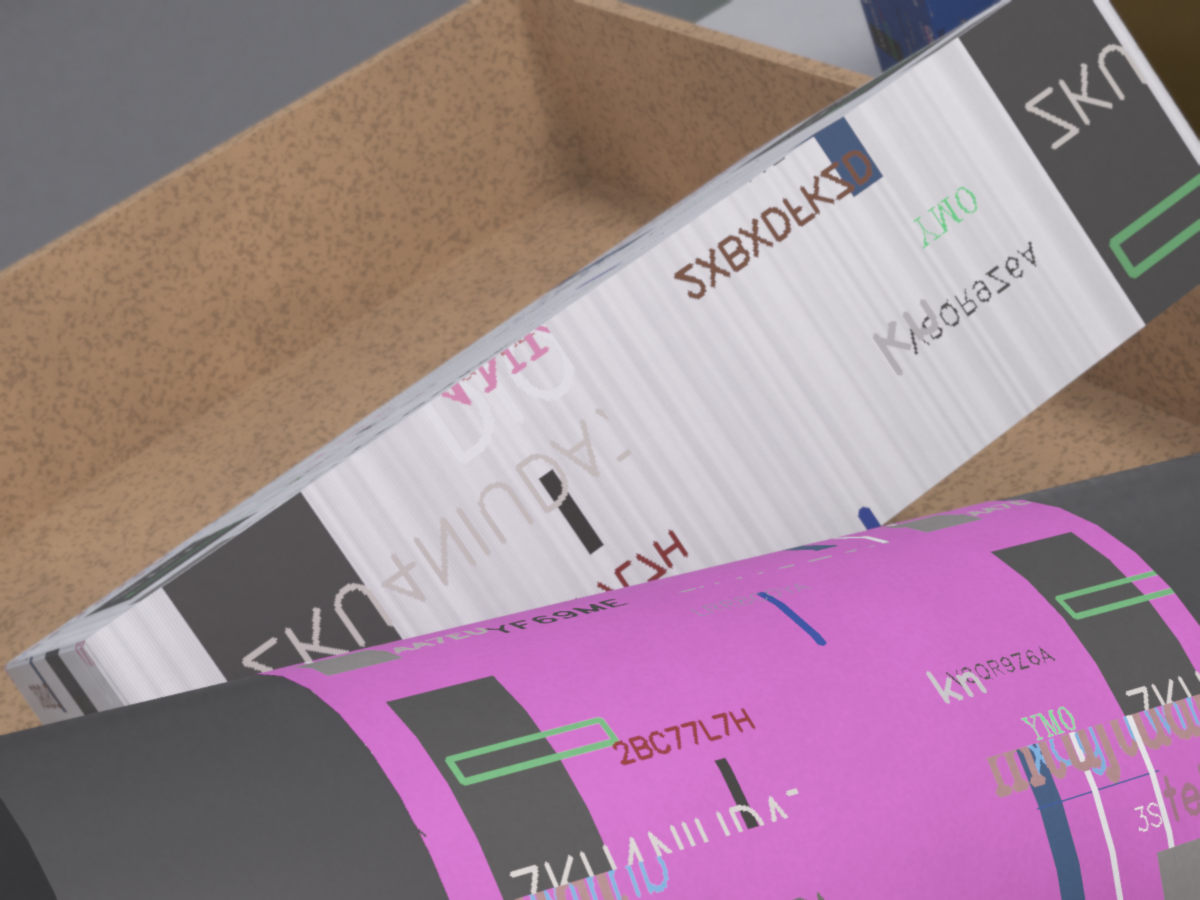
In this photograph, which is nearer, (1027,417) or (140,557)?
(1027,417)

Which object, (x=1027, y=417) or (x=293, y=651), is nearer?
(x=293, y=651)

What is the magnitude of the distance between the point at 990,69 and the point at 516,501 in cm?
11.5

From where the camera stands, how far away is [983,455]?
643 mm

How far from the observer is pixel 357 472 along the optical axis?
16.09 inches

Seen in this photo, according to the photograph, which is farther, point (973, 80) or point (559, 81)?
point (559, 81)

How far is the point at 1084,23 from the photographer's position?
455 mm

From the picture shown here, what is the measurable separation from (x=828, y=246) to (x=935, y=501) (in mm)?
208

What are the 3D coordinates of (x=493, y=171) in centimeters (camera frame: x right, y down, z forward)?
(-3.4, -9.0, 83.4)

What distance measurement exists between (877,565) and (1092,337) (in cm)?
12.7

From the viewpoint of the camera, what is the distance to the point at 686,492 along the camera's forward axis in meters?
0.425

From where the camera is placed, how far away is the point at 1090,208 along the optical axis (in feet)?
1.483

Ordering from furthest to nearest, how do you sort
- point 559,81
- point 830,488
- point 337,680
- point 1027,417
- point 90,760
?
1. point 559,81
2. point 1027,417
3. point 830,488
4. point 337,680
5. point 90,760

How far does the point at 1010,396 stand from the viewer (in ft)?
1.456

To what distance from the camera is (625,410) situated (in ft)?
1.388

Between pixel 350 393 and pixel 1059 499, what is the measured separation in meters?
0.443

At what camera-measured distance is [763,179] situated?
434mm

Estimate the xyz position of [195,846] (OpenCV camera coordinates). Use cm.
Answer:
(-4.3, 4.2, 27.2)

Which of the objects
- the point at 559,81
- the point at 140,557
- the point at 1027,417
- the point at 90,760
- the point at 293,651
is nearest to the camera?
the point at 90,760

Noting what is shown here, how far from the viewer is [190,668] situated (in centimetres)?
39.8

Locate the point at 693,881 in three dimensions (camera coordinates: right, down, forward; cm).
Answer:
(1.1, 4.9, 29.0)

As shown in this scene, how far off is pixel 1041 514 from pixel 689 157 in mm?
436

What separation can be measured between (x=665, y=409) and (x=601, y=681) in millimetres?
125
